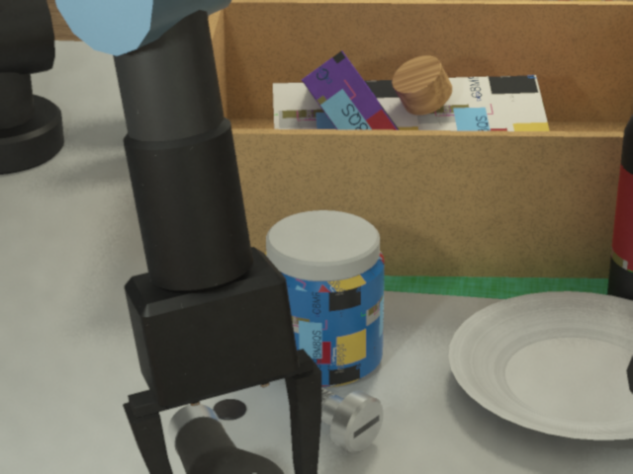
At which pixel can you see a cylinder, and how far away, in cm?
[422, 85], 117.1 cm

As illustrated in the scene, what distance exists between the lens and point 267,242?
0.959 meters

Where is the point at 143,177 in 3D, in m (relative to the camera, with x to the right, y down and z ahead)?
(-0.076, -0.026, 0.627)

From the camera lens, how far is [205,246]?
2.081ft

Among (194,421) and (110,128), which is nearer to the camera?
(194,421)

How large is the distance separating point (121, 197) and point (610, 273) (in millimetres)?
429

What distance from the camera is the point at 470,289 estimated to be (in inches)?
43.01

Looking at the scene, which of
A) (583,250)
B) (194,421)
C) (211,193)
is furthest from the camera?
(583,250)

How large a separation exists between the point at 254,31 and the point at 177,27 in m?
0.733

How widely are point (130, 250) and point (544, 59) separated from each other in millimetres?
440

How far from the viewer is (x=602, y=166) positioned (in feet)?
3.479

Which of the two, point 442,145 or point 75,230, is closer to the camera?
point 442,145

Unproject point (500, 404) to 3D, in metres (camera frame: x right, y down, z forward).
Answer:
(0.121, 0.110, 0.937)

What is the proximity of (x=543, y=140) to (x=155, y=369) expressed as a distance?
488 millimetres

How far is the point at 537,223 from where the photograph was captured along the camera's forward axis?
1.085 metres

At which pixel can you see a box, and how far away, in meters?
(346, 97), 1.117 meters

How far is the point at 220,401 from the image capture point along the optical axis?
963 millimetres

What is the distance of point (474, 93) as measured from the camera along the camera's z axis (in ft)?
3.999

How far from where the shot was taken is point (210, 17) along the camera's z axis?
1.281 m
